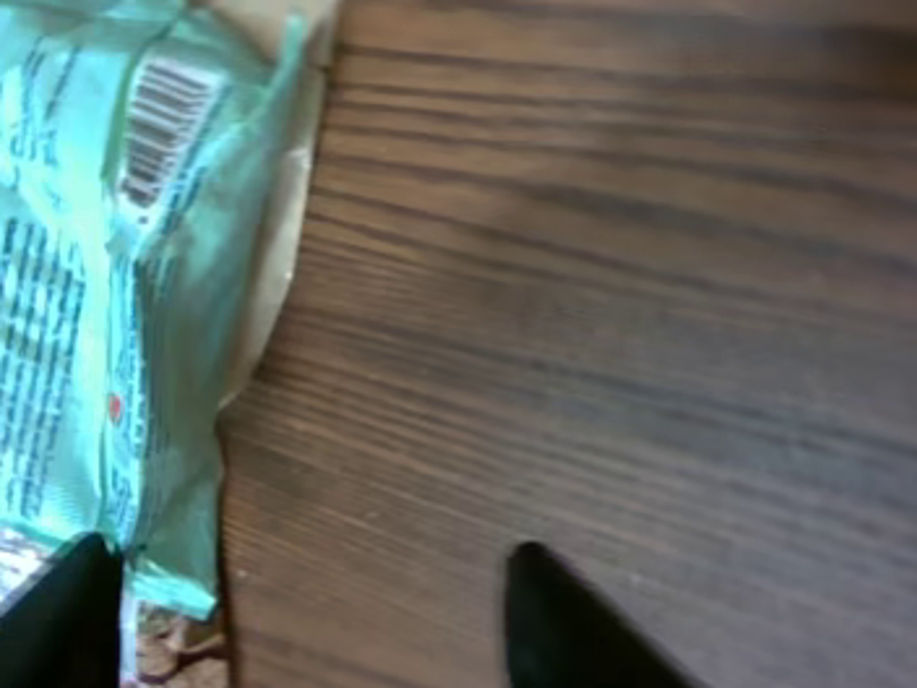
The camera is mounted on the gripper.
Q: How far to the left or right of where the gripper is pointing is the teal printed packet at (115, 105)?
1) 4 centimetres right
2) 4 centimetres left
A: 2
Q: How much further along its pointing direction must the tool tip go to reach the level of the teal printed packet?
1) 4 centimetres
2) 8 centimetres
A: 2
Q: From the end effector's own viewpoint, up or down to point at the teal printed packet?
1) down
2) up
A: 2
